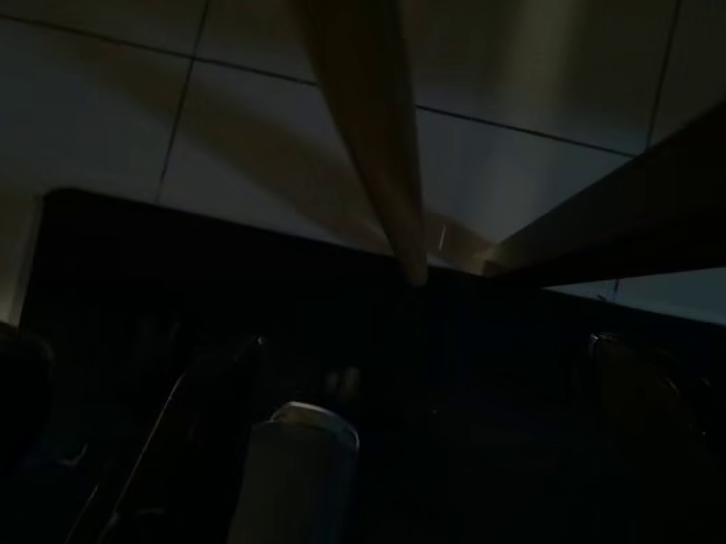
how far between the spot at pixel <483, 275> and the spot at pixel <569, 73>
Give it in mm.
252mm.
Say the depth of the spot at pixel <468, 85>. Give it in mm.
628mm.
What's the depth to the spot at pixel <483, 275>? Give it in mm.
645mm.
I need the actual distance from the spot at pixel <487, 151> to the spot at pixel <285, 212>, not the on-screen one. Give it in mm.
249mm.
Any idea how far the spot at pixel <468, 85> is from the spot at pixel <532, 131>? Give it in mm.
92mm.
